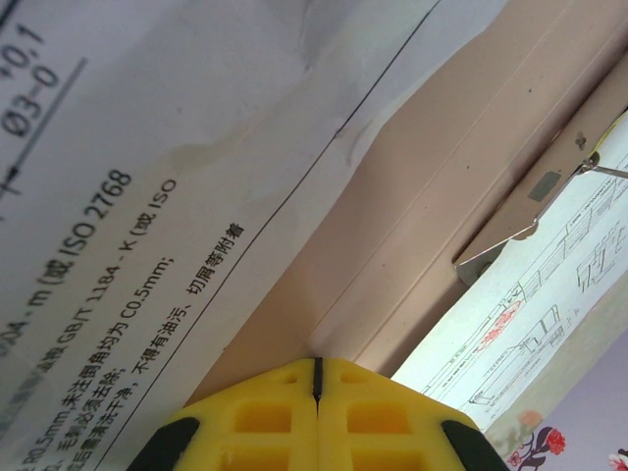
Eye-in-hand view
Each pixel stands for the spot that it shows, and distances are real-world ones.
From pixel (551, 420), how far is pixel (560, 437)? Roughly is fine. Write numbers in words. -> Two centimetres
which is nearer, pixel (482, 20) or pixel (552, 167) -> Pixel (482, 20)
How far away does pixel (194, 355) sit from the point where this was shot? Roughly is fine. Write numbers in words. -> Seven centimetres
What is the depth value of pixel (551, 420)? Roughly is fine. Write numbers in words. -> Fifty-five centimetres
